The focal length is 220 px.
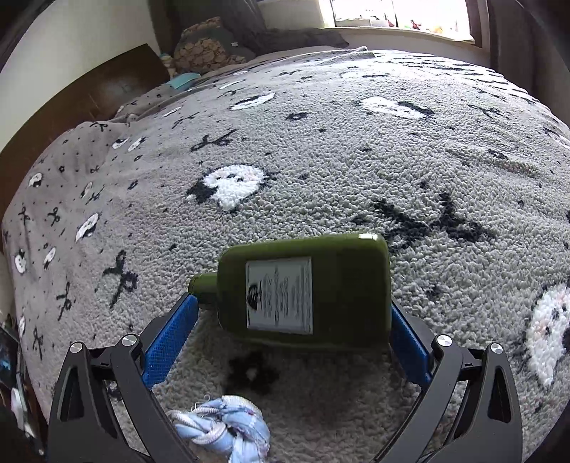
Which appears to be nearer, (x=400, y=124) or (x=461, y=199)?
(x=461, y=199)

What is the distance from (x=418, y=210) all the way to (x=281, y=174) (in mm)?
116

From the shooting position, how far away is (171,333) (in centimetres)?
8.1

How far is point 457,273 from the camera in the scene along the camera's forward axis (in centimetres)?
9.6

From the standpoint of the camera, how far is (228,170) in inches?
8.64

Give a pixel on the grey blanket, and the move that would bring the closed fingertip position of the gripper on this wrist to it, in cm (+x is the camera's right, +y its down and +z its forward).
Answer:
[321, 160], offset (3.1, -10.1, 5.6)

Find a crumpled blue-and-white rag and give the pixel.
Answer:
(228, 431)

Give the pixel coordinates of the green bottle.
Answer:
[303, 285]

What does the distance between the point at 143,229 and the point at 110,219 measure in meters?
0.116

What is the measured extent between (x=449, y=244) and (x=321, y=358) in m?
0.101

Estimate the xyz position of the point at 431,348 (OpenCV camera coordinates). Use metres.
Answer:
(0.056, 0.043, 0.061)

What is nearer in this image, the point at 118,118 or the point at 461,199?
the point at 461,199

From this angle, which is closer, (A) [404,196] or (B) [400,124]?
(A) [404,196]

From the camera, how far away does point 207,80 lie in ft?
2.738

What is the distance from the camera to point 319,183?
0.547 feet

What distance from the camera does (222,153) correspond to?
0.831 ft

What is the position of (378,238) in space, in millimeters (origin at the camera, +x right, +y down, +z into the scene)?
(36, 2, 78)

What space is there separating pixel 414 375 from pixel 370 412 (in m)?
0.031

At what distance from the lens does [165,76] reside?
1028 millimetres

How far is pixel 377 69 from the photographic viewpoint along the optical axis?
0.347 meters
